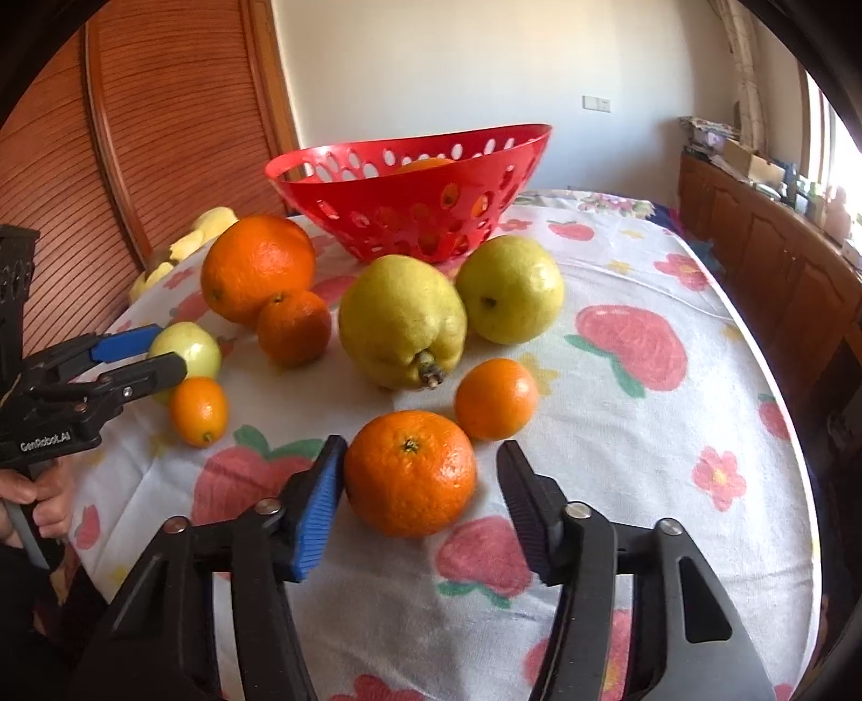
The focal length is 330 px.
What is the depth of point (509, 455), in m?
0.10
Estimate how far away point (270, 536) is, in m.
0.07
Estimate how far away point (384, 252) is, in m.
0.24
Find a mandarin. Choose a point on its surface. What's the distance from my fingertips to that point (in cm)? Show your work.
Where the fingertips would meet: at (425, 448), depth ≈ 12.9 cm
Mandarin: at (410, 472), depth ≈ 9.5 cm
Forward = object depth − fingertip depth = 9.5 − 12.9 = -3.4 cm
Right of the fingertips ≈ -0.5 cm
Down from the fingertips ≈ -0.2 cm
Straight-line distance = √(forward² + right² + down²) = √((-3.4)² + (-0.5)² + (-0.2)²) = 3.4 cm
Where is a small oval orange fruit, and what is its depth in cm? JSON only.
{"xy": [199, 409], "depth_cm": 13.7}
